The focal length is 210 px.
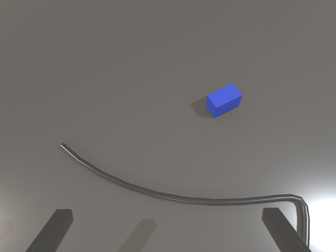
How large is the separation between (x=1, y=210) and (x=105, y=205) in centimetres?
10.7

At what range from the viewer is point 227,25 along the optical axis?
29.7 centimetres

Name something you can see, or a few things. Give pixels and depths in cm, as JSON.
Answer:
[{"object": "block", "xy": [223, 100], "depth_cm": 21.6}]

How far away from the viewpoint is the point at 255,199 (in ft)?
0.610

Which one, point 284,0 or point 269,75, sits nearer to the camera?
point 269,75

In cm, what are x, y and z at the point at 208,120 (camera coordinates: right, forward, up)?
(4.5, 23.3, 0.7)

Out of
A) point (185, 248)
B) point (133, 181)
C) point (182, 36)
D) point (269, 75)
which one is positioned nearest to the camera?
point (185, 248)

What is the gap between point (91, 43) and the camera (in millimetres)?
309

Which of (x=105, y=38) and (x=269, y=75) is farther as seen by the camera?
(x=105, y=38)

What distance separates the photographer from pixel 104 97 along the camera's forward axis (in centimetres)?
26.1

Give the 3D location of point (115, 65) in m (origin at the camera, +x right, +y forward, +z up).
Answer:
(-0.071, 0.284, 0.083)

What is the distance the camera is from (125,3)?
34.5cm

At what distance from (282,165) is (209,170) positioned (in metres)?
0.071

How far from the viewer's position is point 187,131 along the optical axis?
0.752 feet

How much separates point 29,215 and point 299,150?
27.5cm

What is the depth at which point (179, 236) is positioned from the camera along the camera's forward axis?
0.605ft

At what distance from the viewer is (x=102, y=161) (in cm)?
22.3

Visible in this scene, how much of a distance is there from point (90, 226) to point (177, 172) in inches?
3.76
